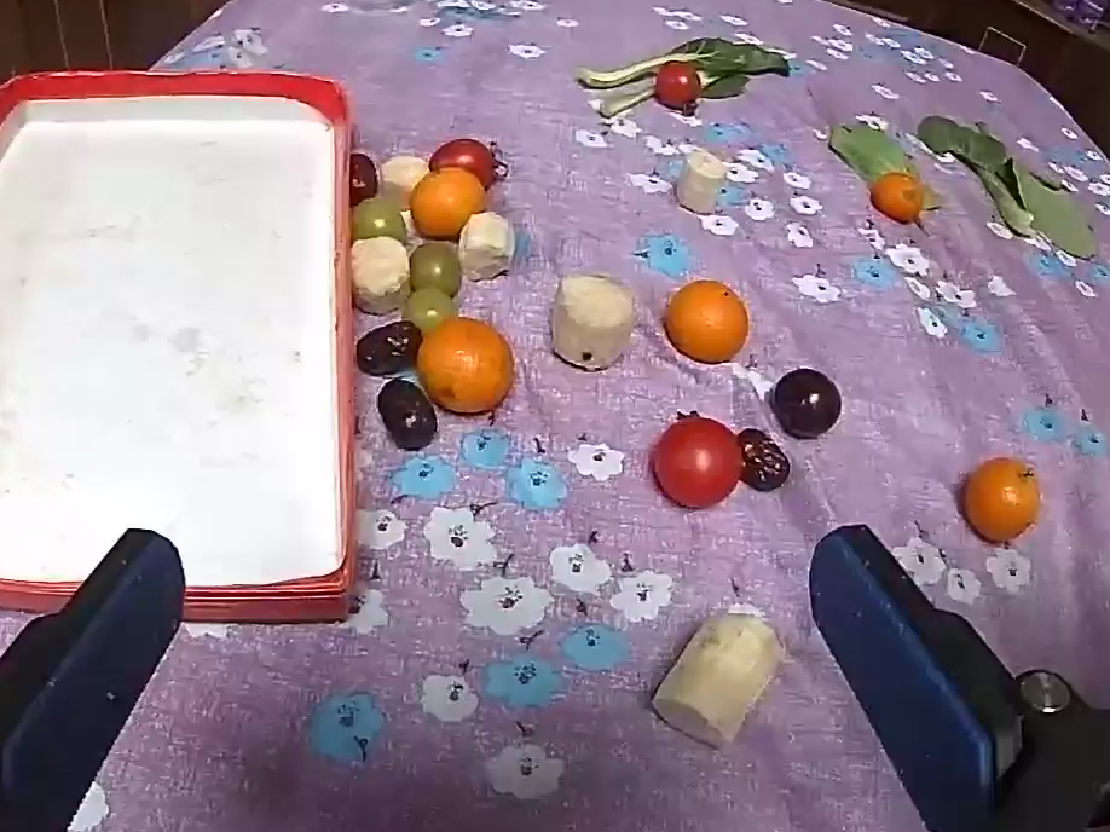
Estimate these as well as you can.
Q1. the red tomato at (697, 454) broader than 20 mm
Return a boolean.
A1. true

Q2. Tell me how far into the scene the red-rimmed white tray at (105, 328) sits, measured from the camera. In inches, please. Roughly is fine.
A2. about 11 in

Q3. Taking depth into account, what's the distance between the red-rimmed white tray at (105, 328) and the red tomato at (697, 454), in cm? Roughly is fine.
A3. about 24 cm

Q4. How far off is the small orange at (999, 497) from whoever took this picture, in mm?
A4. about 248 mm

